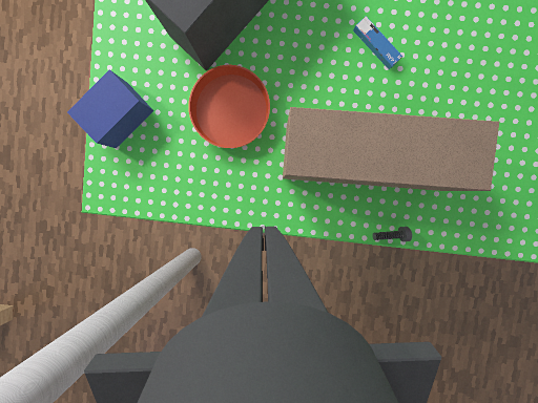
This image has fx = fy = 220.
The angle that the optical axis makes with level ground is 87°.
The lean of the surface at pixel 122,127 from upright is 0°.
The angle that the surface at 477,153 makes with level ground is 0°.
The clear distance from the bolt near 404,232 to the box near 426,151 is 48 mm.
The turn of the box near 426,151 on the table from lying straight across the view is 4°.
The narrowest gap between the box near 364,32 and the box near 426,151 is 78 mm.
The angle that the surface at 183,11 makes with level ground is 0°.
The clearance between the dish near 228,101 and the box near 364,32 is 132 mm.
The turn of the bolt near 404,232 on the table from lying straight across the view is 5°.
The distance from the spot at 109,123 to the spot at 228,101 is 140 mm.
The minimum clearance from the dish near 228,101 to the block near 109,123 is 51 mm.
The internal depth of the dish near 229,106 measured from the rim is 14 mm.
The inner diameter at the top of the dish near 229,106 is 95 mm.
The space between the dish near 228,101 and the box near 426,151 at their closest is 23 mm.
